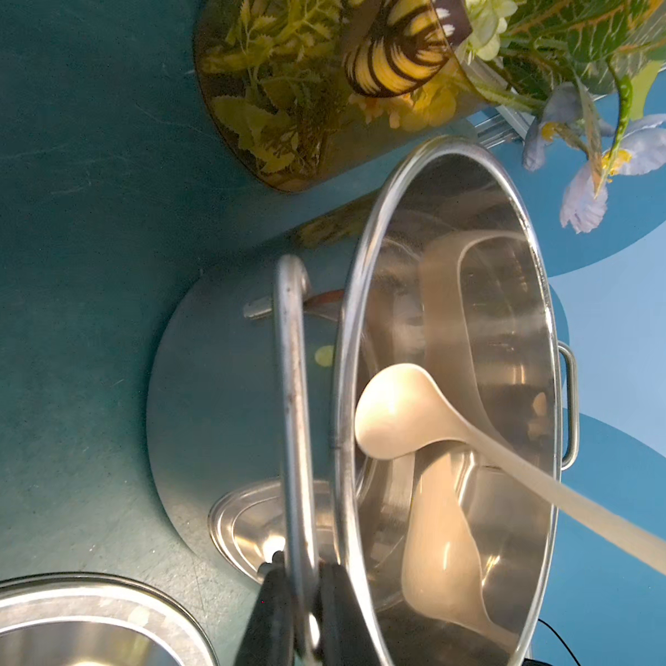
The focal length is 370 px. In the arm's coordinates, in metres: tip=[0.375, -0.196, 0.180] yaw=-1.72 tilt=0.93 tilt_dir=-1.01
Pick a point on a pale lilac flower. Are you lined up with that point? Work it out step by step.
Pale lilac flower: at (648, 149)
Where the gripper would land if lowered straight down: (313, 555)
Offset right in the image ≈ 0.207 m
Offset up in the image ≈ 0.162 m
Image right, in the arm's axes = (cos(yaw), sin(yaw)) = (cos(-1.72), sin(-1.72)) = (-0.149, -0.989)
Image up, in the arm's axes = (-sin(yaw), cos(yaw)) = (0.989, -0.149)
Move = offset right × image right + offset up × image up = 0.207 × (-0.149, -0.989) + 0.162 × (0.989, -0.149) = (0.129, -0.229) m
Goal = tip + move = (0.375, -0.196) + (0.129, -0.229) = (0.504, -0.425) m
Length of the move = √(0.129² + (-0.229)²) = 0.263 m
Lined up (within 0.02 m)? 0.263 ≥ 0.02, so no
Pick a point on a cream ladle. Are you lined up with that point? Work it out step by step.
Cream ladle: at (404, 412)
Where the gripper would land if lowered straight down: (313, 555)
Offset right in the image ≈ 0.193 m
Offset up in the image ≈ 0.015 m
Image right, in the arm's axes = (cos(yaw), sin(yaw)) = (cos(-1.72), sin(-1.72)) = (-0.149, -0.989)
Image up, in the arm's axes = (-sin(yaw), cos(yaw)) = (0.989, -0.149)
Move = offset right × image right + offset up × image up = 0.193 × (-0.149, -0.989) + 0.015 × (0.989, -0.149) = (-0.014, -0.193) m
Goal = tip + move = (0.375, -0.196) + (-0.014, -0.193) = (0.361, -0.389) m
Length of the move = √((-0.014)² + (-0.193)²) = 0.194 m
Lined up (within 0.02 m)? 0.194 ≥ 0.02, so no
